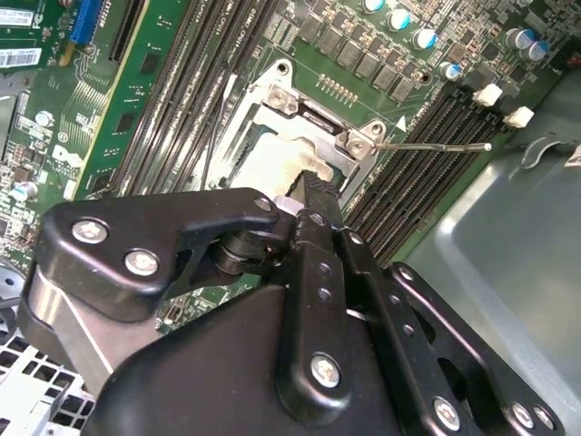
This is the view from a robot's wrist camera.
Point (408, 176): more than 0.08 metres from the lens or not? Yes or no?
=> yes
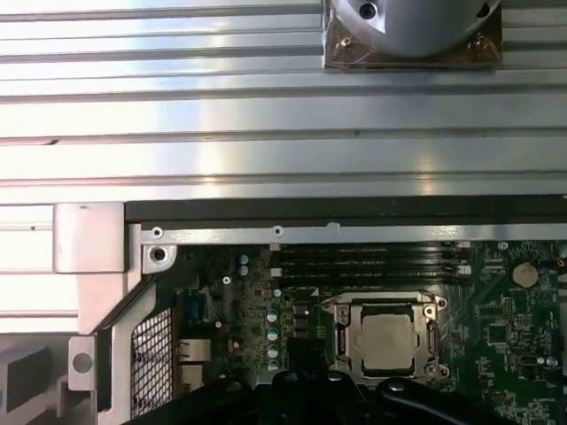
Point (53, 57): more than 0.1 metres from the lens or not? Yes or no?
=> yes
